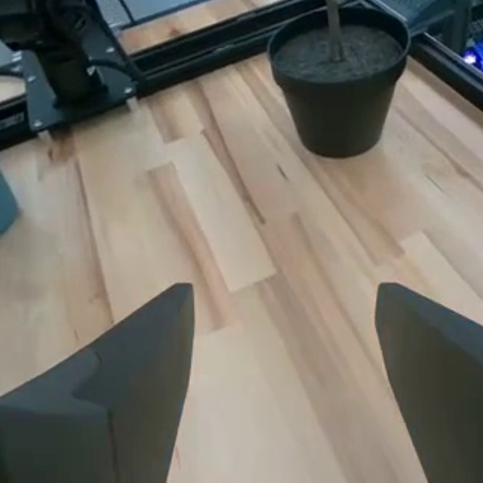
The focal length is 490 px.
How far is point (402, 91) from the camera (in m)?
0.510
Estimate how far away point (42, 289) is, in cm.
42.1
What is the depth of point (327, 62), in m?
0.425
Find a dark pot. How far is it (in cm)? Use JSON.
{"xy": [337, 109], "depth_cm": 40.4}
